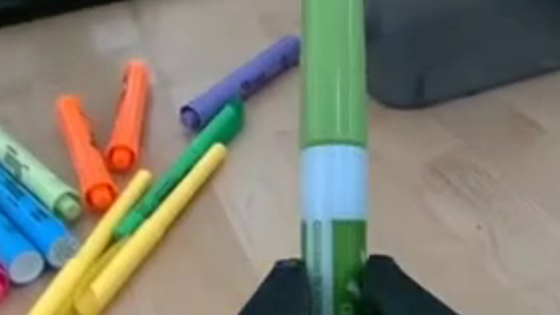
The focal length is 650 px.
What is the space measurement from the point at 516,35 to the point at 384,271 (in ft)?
1.090

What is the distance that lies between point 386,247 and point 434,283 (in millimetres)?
30

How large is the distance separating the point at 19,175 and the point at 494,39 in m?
0.281

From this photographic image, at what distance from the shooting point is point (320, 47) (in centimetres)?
9.6

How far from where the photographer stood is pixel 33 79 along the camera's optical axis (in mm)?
488

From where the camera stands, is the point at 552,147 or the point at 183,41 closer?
the point at 552,147

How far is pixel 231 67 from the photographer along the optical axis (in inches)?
18.59

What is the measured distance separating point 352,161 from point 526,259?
22.1 cm

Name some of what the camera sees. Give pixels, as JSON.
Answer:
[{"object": "white band", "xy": [334, 185]}]

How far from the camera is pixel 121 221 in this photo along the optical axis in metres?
0.319

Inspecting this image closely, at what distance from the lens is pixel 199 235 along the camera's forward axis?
1.045 ft

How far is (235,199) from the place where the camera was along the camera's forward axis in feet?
1.118

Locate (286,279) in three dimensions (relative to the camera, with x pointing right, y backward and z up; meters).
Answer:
(0.001, -0.092, -0.017)

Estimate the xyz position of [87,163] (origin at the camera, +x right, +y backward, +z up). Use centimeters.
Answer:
(-10.5, -35.3, -0.3)

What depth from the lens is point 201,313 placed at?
0.903 ft

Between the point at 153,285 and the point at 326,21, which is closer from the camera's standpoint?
the point at 326,21

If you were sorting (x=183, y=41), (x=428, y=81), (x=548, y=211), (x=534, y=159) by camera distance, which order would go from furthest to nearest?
(x=183, y=41)
(x=428, y=81)
(x=534, y=159)
(x=548, y=211)

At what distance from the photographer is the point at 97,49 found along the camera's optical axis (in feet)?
1.722
